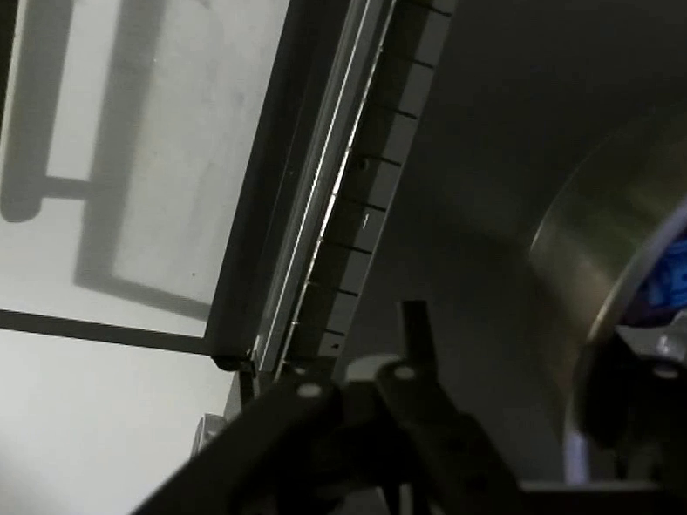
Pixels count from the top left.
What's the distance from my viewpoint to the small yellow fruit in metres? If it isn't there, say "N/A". N/A
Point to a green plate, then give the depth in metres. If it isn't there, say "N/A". N/A
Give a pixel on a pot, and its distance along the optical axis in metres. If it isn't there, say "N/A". [595, 216], 0.167m
